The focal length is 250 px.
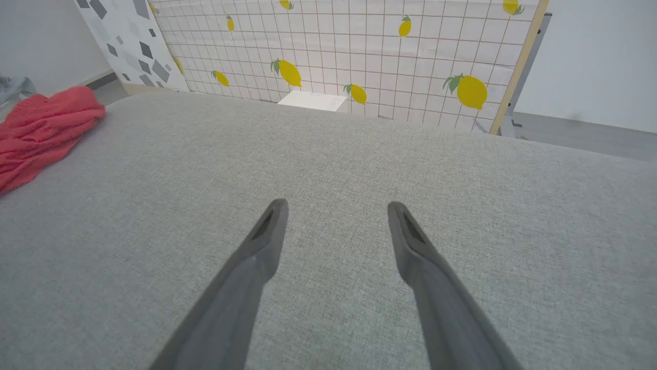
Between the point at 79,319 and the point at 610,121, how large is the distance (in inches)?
48.03

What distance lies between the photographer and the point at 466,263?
0.167m

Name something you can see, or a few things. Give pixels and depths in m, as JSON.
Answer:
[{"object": "tiled panel", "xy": [359, 41], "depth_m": 0.729}]

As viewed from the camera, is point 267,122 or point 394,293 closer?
point 394,293

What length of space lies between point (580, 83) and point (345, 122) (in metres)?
0.839

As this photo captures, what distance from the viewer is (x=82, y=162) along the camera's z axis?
0.299 meters

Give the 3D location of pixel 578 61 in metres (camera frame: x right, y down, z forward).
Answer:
(0.708, -0.346, 0.684)

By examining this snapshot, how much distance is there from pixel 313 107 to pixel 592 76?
821mm

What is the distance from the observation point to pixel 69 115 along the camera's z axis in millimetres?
323

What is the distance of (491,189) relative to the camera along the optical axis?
0.217m

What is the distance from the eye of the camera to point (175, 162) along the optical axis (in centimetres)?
27.7

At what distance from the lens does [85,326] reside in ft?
0.519

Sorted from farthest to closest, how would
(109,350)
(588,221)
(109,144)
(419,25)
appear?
1. (419,25)
2. (109,144)
3. (588,221)
4. (109,350)

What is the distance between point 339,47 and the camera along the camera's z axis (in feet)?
2.498

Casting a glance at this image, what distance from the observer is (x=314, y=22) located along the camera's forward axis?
742mm

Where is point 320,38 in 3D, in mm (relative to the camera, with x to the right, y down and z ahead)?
(-27, -444, 769)

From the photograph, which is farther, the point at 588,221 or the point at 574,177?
the point at 574,177

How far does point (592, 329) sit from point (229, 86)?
3.865 ft
